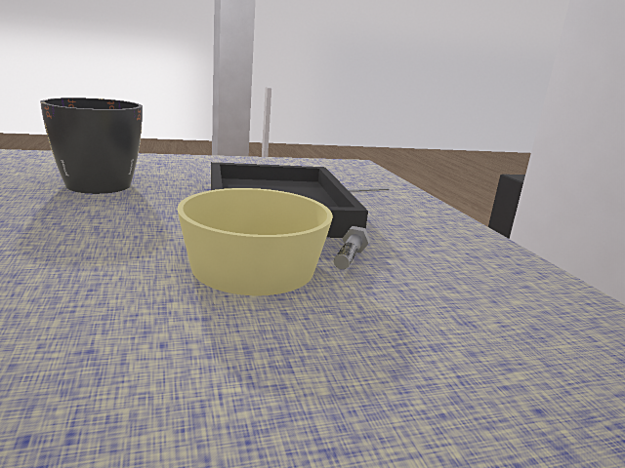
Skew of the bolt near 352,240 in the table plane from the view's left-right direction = 73 deg
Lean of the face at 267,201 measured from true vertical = 11 deg
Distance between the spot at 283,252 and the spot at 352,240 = 9.0 centimetres
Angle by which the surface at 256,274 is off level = 78 deg
